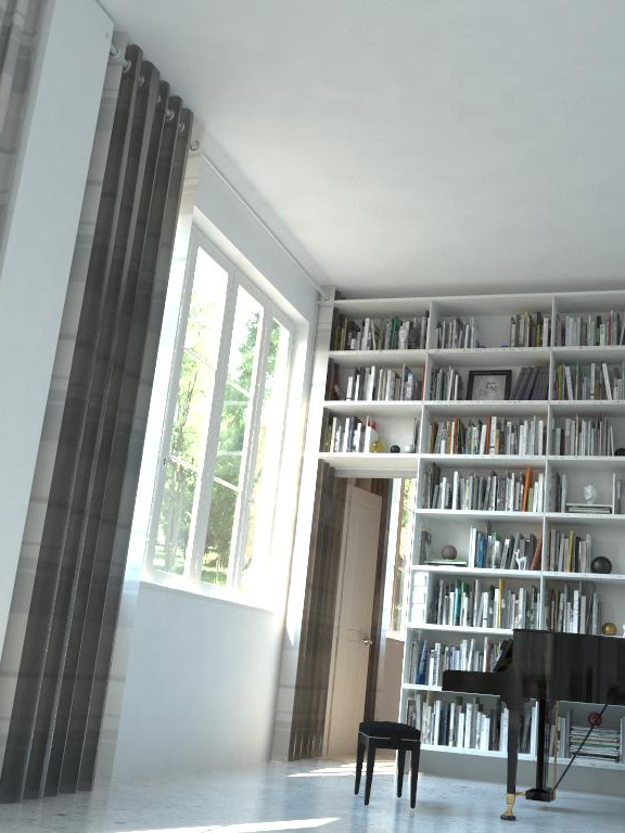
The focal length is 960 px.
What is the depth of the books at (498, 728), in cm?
598.8
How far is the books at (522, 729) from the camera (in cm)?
592.3
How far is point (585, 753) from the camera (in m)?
5.772
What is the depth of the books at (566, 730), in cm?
585.6
